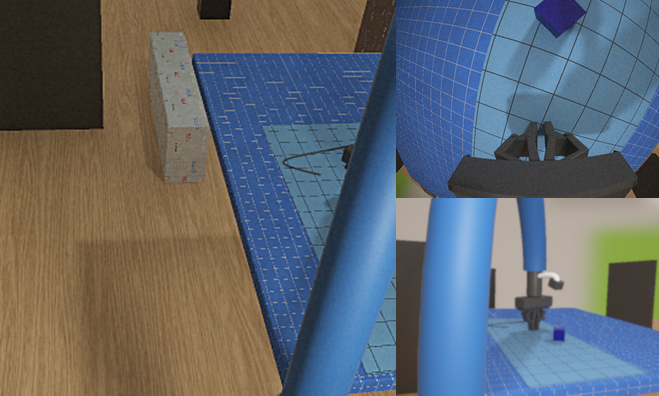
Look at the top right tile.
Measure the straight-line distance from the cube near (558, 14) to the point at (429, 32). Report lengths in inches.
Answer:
Close to 6.5 in.
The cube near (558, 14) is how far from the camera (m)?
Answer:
I'd estimate 0.081 m.
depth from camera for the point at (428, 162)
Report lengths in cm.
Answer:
It's 22.6 cm away.
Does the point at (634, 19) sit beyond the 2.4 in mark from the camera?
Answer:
yes
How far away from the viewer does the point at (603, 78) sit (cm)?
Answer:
12.0 cm from the camera.
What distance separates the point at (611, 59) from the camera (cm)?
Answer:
I'd say 11.1 cm.
